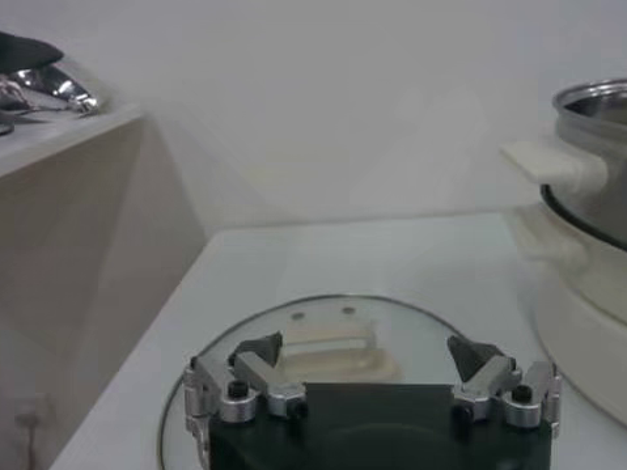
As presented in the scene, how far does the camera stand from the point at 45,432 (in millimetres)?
1029

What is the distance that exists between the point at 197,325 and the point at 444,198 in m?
0.40

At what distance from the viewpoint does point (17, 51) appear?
0.59 metres

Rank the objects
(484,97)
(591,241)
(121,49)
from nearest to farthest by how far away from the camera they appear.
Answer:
(591,241), (484,97), (121,49)

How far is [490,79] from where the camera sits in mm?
577

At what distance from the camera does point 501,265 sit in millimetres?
520

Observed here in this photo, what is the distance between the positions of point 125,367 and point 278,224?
1.084ft

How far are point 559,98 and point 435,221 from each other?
12.44 inches

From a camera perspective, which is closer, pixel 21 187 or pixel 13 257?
pixel 21 187

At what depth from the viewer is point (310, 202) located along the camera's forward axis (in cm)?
69.4

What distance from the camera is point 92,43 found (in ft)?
2.10

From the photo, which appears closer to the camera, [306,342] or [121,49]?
[306,342]

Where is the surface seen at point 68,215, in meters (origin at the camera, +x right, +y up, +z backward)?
(-0.413, 0.033, -0.766)

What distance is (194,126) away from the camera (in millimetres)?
671

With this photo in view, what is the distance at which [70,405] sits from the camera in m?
0.98

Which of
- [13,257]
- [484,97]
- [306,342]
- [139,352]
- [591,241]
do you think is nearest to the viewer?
[591,241]

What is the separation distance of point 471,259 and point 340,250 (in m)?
0.18

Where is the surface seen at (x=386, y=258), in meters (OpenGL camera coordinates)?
(0.100, -0.032, -0.575)

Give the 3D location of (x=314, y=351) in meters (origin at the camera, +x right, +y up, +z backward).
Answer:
(0.002, -0.100, -0.370)

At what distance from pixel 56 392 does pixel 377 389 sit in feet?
3.35

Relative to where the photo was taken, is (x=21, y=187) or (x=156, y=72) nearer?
(x=156, y=72)

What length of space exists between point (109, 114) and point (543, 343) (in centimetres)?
59.5

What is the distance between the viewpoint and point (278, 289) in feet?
1.78
